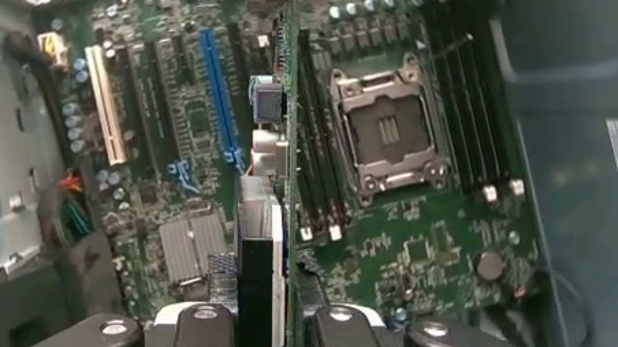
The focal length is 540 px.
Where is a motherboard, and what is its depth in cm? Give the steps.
Location: (413, 221)
Endpoints: (97, 185), (504, 100)
Apparent size = √((504 − 97)² + (185 − 100)²) = 416 px
True size ≈ 30.4 cm
Depth = focal length × true size / apparent size = 540 × 30.4 / 416 = 39.5 cm
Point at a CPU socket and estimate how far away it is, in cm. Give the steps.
Location: (390, 134)
Endpoints: (378, 73), (400, 186)
Apparent size = √((400 − 378)² + (186 − 73)²) = 115 px
True size ≈ 8.4 cm
Depth = focal length × true size / apparent size = 540 × 8.4 / 115 = 39.4 cm
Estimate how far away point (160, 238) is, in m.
0.386
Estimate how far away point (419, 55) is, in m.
0.398
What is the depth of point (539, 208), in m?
0.388
